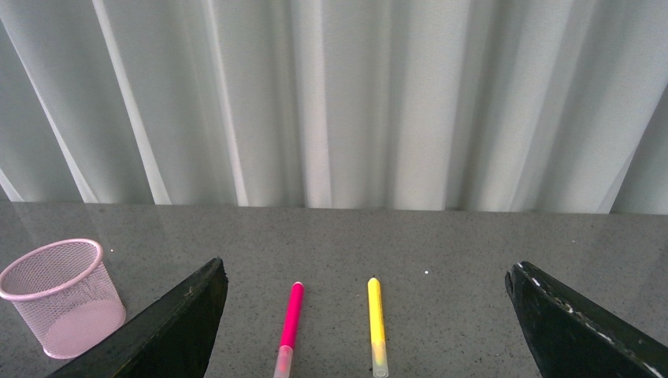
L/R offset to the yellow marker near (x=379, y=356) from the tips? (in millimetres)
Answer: 38 millimetres right, roughly.
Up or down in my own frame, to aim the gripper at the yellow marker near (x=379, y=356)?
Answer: Shift down.
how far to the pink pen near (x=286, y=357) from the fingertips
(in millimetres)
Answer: Around 309 millimetres, I'd say.
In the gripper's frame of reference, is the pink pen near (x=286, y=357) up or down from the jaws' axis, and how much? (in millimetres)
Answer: Move the gripper 261 millimetres down.
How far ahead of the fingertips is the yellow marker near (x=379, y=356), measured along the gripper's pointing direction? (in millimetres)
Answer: 155 millimetres ahead.
